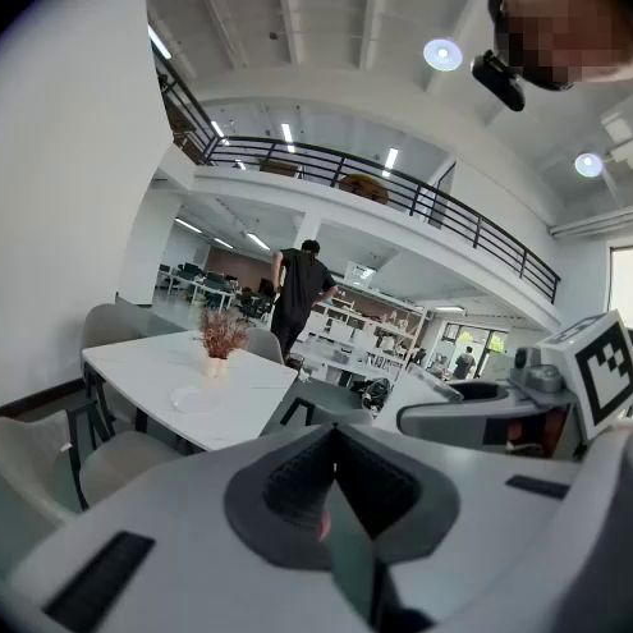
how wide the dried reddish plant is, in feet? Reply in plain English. Measured across, the dried reddish plant comes to 0.5ft.
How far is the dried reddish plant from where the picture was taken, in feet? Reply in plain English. The z-distance from the camera to the dried reddish plant is 2.1ft.
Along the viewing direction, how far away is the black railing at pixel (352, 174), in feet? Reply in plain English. From the lens, the black railing at pixel (352, 174) is about 9.0ft away.
